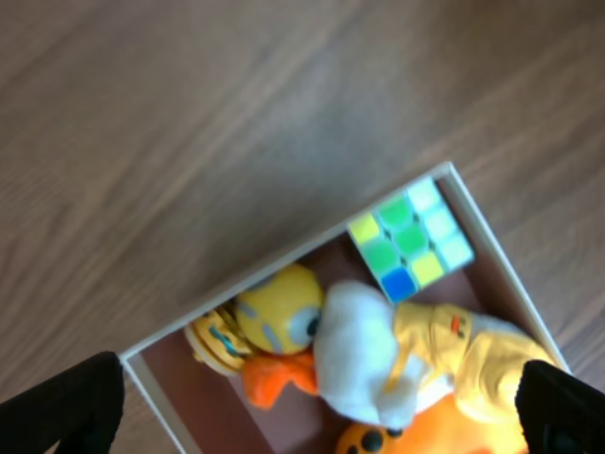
1. Report the point-to-point distance between the point at (121, 40) and the point at (501, 351). I need it in cm.
30.9cm.
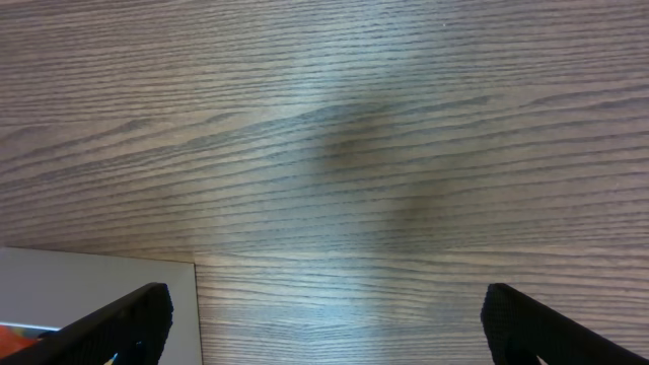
2. Report the point-to-point distance between the point at (283, 311) and the point at (264, 348). I need it in cm.
4.7cm.
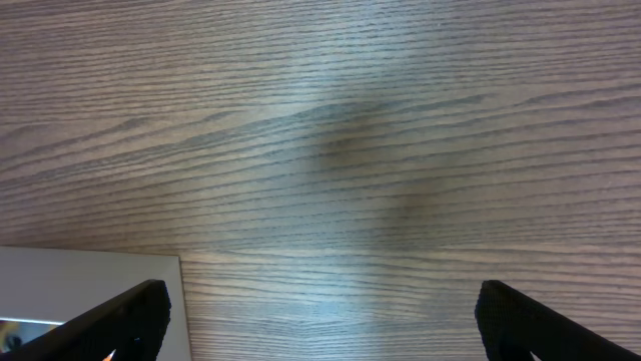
3. Report the point-to-point distance between the point at (440, 129) and the point at (188, 197). I need it in cm.
21.1cm.
